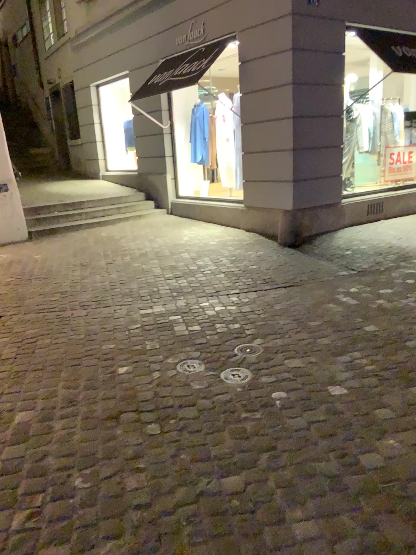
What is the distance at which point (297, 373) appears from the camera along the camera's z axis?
2.72 m

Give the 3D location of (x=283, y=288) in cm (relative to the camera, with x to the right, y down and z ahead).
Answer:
(73, 16, 441)

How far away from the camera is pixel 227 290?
445cm

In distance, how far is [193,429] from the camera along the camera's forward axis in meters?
2.21

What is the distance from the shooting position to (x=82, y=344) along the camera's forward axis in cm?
328

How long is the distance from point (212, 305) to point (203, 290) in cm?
50

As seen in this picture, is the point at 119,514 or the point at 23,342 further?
the point at 23,342

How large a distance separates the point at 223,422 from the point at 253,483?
438 mm

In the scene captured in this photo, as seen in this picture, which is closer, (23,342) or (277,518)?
(277,518)

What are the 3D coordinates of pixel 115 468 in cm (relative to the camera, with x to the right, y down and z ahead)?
(-39, 84, 197)

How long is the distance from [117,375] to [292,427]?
113cm

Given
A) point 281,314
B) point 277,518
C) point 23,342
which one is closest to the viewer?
point 277,518

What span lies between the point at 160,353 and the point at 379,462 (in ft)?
5.09

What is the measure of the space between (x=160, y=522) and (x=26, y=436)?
911mm

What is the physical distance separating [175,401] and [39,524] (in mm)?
926

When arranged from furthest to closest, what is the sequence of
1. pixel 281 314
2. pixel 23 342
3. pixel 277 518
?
pixel 281 314 > pixel 23 342 > pixel 277 518

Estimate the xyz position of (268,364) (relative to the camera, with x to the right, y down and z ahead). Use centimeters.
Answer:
(38, 57, 284)

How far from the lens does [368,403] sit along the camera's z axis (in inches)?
93.6

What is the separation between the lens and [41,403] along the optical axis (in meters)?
2.51

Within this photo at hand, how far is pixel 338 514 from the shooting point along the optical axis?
5.52ft

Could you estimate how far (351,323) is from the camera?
11.2ft

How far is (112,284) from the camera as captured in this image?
16.0 feet
